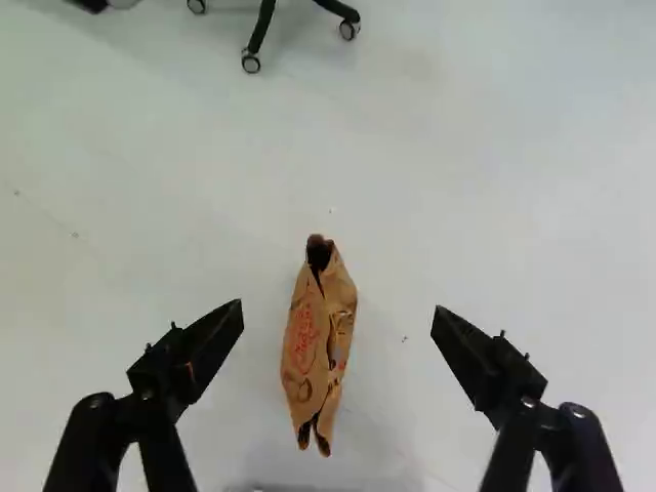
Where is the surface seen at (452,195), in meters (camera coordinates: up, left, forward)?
(0.212, -0.396, 0.835)

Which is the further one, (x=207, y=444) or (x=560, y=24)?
(x=560, y=24)

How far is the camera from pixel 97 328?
755mm

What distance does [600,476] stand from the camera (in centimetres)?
7.5

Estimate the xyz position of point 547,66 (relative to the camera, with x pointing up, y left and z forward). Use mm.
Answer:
(754, -833, 924)

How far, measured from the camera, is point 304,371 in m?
0.533

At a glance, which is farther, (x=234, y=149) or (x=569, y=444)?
(x=234, y=149)

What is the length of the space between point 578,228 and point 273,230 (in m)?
1.035

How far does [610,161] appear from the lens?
0.853 meters

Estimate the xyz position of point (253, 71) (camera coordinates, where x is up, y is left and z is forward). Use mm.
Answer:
(702, 314, 912)

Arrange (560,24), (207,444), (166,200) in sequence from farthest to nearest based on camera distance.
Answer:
(560,24), (166,200), (207,444)

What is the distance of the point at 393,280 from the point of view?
0.786 meters

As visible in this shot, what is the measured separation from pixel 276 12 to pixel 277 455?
1.591 meters

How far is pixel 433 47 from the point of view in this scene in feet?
3.081

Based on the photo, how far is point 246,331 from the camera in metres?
0.758

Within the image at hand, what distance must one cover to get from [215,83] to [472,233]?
1.079m

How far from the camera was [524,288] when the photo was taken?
779mm

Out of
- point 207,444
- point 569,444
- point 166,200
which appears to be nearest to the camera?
point 569,444

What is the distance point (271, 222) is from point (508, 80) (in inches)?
41.30

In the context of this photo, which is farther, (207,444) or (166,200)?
(166,200)

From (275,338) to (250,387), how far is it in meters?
0.157

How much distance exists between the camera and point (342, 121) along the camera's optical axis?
884 millimetres

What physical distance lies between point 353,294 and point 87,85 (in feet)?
4.267
